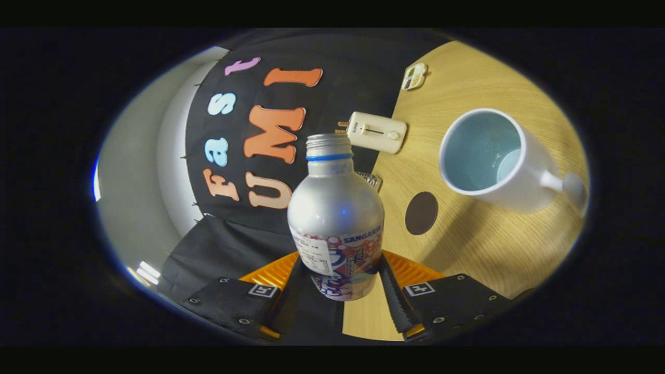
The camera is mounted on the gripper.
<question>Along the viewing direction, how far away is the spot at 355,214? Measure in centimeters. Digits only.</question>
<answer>9.0</answer>
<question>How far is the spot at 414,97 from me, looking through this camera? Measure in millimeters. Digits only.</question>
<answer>363</answer>
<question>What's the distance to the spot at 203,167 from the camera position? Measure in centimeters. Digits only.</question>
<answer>95.8</answer>
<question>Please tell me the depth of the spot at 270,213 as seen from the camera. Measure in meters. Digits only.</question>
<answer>1.245</answer>
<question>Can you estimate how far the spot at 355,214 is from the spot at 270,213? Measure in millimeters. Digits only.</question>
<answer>1278</answer>
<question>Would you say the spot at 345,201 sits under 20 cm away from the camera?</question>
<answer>yes</answer>
